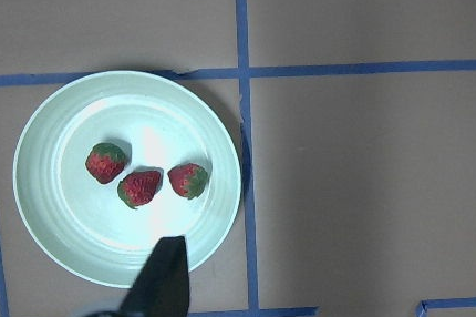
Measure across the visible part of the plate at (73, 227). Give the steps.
Physical span ≈ 19.6 cm
Opposite edges: (18, 206), (233, 147)
Span in the image = √((233 - 18)² + (206 - 147)²) = 223 px
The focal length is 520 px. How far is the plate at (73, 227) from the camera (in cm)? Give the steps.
Depth = focal length · physical span / span in the image = 520 · 19.6 / 223 = 45.7 cm
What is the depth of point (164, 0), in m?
0.459
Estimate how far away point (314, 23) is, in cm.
46.8
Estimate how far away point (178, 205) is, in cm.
47.8
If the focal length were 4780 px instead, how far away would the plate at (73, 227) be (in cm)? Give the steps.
Depth = focal length · physical span / span in the image = 4780 · 19.6 / 223 = 420.1 cm
